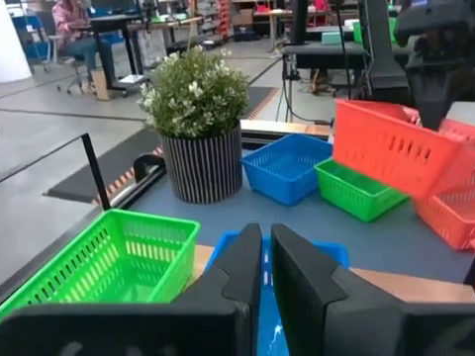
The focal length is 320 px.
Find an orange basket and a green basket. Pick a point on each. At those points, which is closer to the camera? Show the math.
Orange basket: pixel (368, 133), depth: about 30.2 cm
Green basket: pixel (366, 198), depth: about 43.2 cm
Compare the depths: 30.2 < 43.2
Closer to the camera: orange basket
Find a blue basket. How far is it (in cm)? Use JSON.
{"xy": [280, 163], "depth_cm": 60.7}
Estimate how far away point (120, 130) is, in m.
3.007
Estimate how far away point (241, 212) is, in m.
0.499
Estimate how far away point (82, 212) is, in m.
1.960
